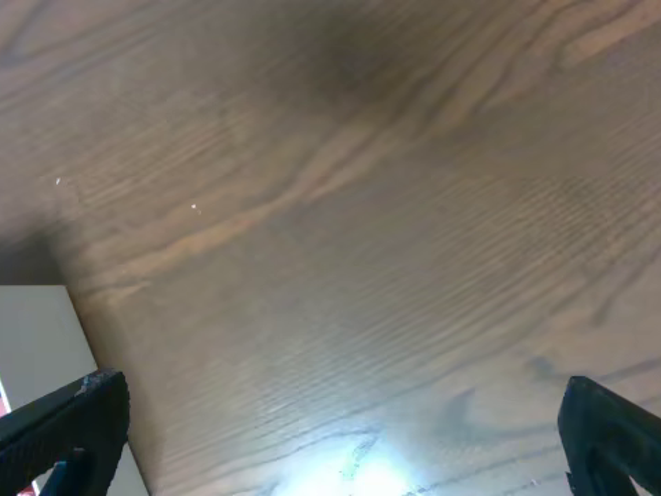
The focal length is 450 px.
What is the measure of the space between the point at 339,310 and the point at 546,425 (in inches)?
6.71

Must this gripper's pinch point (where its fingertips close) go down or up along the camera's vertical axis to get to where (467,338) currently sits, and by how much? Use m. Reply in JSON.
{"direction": "down", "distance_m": 0.032}

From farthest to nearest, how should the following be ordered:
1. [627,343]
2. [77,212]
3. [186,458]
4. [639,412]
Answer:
[77,212] → [186,458] → [627,343] → [639,412]

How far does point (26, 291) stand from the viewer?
0.33m

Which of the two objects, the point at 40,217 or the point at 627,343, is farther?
the point at 40,217

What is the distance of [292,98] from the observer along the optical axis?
0.36m

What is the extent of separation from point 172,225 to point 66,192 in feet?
0.33

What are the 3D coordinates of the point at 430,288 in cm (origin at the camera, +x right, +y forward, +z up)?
(7.5, 33.6, -3.0)

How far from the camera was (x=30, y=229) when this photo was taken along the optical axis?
38.3cm

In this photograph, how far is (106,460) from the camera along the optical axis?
0.296 ft

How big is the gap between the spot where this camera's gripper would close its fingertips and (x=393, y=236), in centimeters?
25.6

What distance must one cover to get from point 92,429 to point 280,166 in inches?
11.46

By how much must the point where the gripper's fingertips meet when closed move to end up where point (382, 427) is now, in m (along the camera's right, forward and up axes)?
(0.037, 0.238, -0.100)

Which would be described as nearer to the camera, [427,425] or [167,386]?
[427,425]

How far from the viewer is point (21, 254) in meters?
0.38

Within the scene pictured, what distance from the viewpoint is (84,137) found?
1.258 ft

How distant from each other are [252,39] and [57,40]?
0.587 ft

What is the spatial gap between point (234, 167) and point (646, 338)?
33.4 cm

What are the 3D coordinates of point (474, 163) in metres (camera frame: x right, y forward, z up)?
(0.110, 0.339, 0.065)

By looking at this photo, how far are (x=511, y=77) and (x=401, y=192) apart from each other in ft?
0.40

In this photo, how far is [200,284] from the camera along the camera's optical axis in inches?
14.15

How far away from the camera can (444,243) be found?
1.106 ft

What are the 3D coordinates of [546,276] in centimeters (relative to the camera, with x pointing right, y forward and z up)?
(15.9, 32.6, -2.1)

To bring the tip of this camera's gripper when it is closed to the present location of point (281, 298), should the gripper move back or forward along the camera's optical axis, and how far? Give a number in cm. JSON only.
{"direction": "forward", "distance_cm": 25.5}

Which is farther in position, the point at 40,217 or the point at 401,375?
the point at 40,217

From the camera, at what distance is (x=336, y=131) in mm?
355

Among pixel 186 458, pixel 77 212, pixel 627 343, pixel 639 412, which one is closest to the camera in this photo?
pixel 639 412
